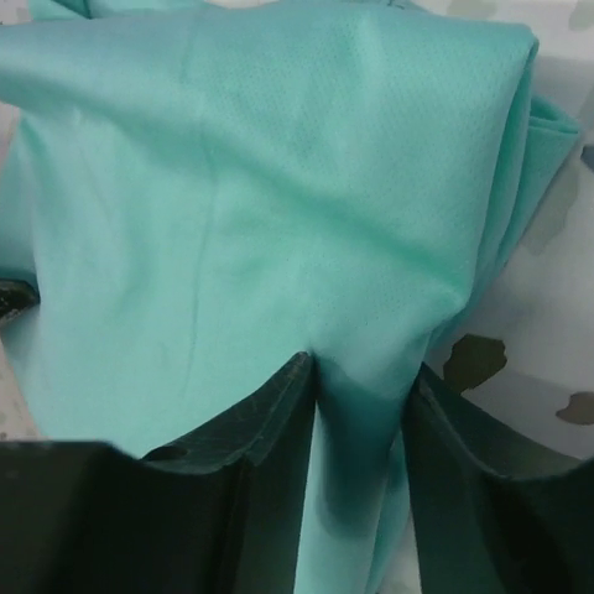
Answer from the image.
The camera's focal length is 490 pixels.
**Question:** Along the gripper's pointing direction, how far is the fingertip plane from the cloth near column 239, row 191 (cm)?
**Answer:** 4.6

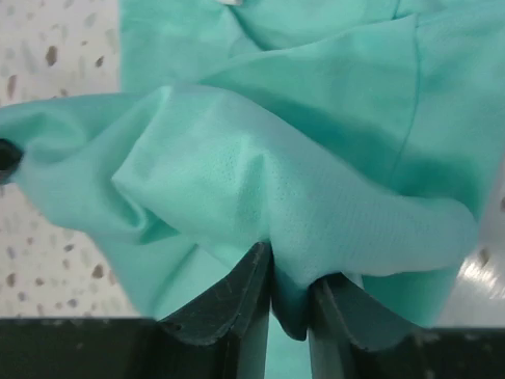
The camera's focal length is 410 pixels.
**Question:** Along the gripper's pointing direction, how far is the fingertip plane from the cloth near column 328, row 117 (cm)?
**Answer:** 7.9

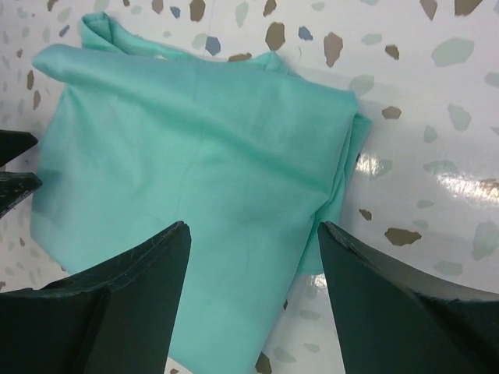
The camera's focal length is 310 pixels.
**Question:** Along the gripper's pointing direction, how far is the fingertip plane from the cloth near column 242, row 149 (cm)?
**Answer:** 6.4

